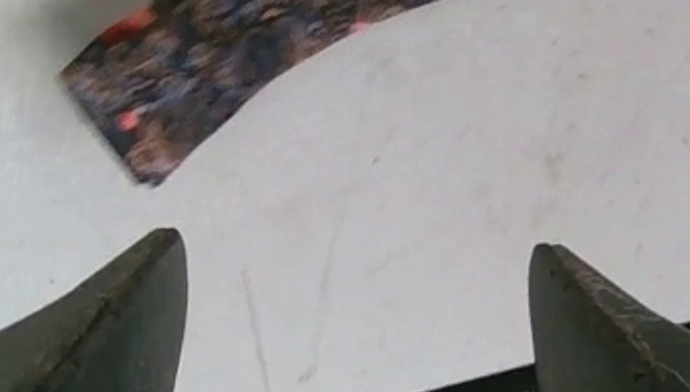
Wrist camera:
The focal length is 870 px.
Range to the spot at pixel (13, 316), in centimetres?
The depth is 25.6 centimetres.
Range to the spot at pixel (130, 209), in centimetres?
26.4 centimetres or so.
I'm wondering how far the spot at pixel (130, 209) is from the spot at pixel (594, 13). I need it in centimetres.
Close to 20.1 centimetres.
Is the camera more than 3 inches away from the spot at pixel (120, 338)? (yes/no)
yes
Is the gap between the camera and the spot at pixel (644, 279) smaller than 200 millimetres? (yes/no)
no
